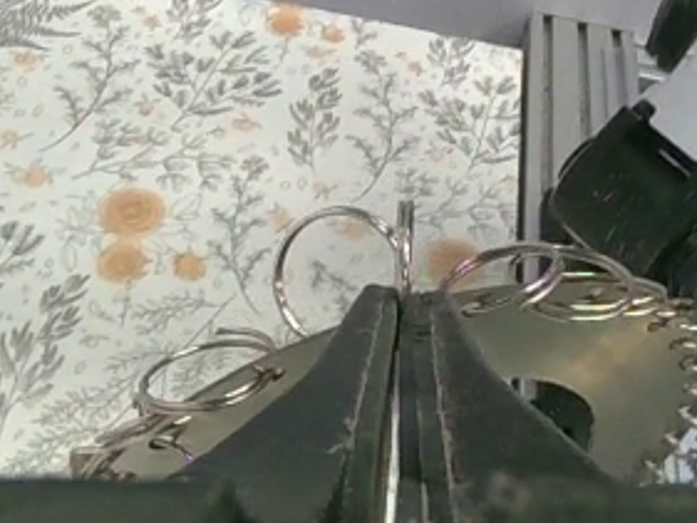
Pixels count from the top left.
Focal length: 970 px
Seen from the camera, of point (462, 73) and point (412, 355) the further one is point (462, 73).
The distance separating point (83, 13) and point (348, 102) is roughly 21.2 centimetres.
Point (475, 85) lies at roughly 72.6 centimetres from the camera.
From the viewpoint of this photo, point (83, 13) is 72.3 centimetres away.
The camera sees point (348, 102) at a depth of 69.6 centimetres.
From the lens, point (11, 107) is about 65.2 centimetres away.
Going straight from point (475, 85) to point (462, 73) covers 1.6 centimetres.
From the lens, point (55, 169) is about 62.0 centimetres away.
